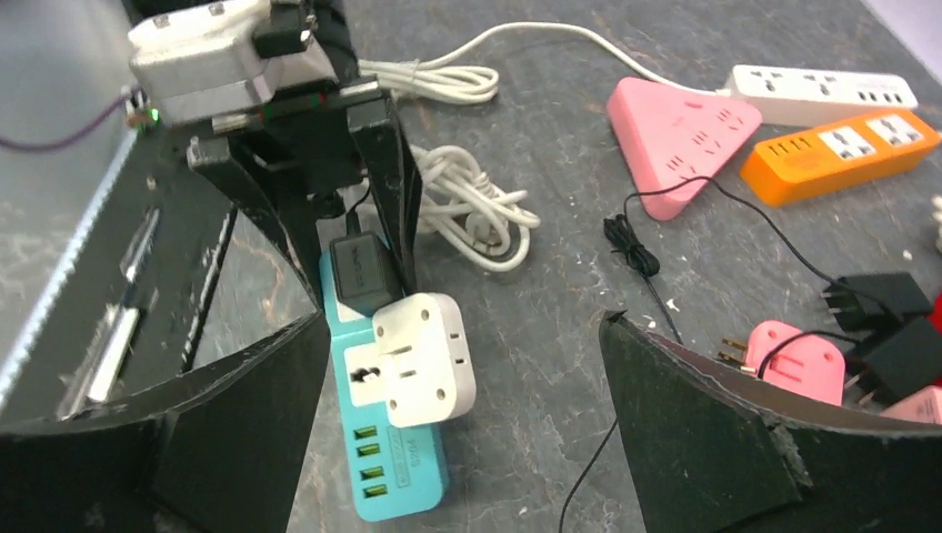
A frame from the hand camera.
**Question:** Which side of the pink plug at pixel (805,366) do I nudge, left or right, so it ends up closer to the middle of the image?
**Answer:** right

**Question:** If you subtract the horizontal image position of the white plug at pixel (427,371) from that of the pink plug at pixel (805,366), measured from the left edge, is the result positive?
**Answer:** yes

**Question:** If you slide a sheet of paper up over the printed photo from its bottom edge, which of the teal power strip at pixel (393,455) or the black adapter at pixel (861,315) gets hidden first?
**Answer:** the teal power strip

